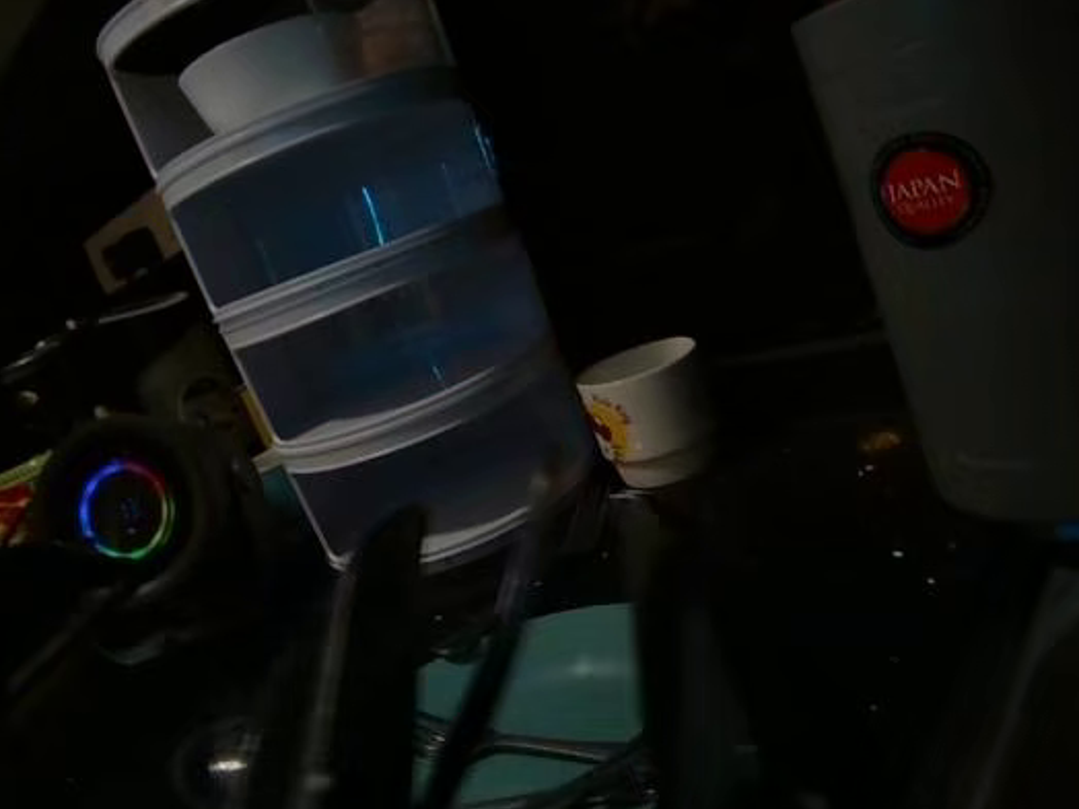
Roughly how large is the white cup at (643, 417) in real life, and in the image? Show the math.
True span ≈ 7.8 cm
Opposite edges: (595, 434), (706, 397)
Span in the image = √((706 - 595)² + (434 - 397)²) = 117 px
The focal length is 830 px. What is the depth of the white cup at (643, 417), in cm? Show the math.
Depth = focal length · true span / span in the image = 830 · 7.8 / 117 = 55.3 cm
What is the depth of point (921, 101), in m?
0.323
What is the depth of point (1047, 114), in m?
0.303
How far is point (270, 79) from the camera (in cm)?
55.8
